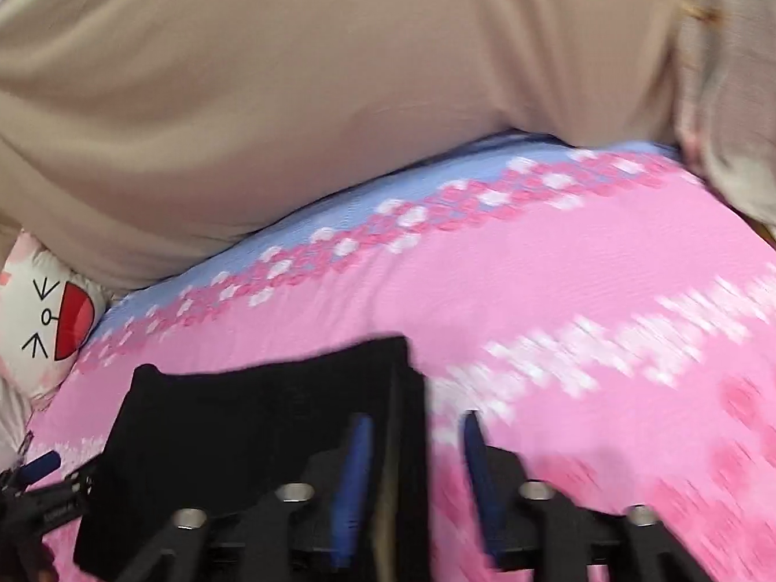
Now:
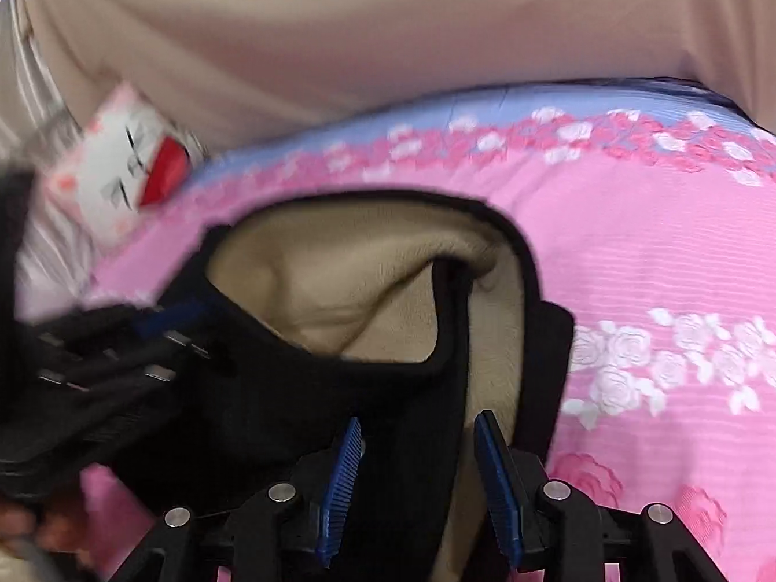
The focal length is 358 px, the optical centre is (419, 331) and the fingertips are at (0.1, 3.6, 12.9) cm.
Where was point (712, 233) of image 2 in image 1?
[538, 266]
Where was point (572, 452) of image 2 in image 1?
[451, 468]
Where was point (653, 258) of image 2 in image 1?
[487, 307]
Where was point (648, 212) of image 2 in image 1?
[479, 269]
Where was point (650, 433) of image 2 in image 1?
[508, 438]
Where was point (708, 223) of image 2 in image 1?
[532, 259]
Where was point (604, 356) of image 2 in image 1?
[458, 393]
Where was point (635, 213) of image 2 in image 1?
[468, 274]
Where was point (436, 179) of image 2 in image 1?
[308, 291]
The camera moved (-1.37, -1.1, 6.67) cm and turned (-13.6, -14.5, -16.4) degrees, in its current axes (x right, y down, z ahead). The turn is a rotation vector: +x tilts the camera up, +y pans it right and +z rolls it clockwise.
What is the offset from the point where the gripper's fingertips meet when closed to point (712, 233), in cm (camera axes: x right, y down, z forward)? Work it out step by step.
Same point in image 1: (538, 266)
Lens distortion: too large to triangulate
Depth: about 18.7 cm
Right of the camera: about 21.4 cm
Down from the camera: about -7.2 cm
Offset = (right, down, depth) - fingertips = (21.4, -7.2, 18.7) - (0.1, 3.6, 12.9) = (21.3, -10.8, 5.8) cm
Between the fingers? no
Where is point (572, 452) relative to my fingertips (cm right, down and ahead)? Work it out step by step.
Same point in image 1: (451, 468)
Lens distortion: too large to triangulate
Depth: about 14.5 cm
Right of the camera: about 6.9 cm
Down from the camera: about 5.5 cm
Offset = (right, down, depth) - fingertips = (6.9, 5.5, 14.5) - (0.1, 3.6, 12.9) = (6.8, 1.9, 1.6) cm
Between the fingers? no
